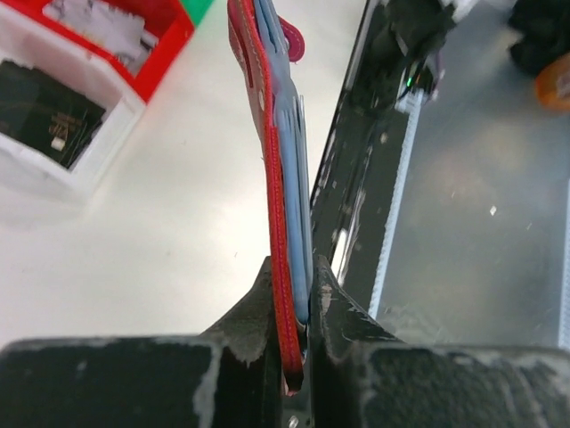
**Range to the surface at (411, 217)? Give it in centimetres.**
Around 55.2 centimeters

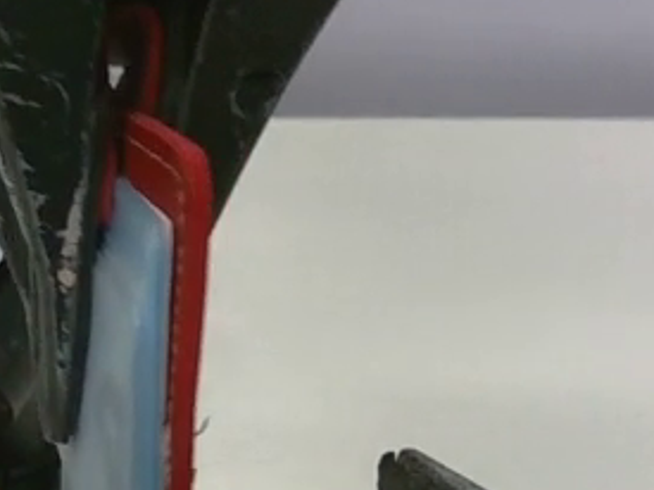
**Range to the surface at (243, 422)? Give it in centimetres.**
Around 57.0 centimeters

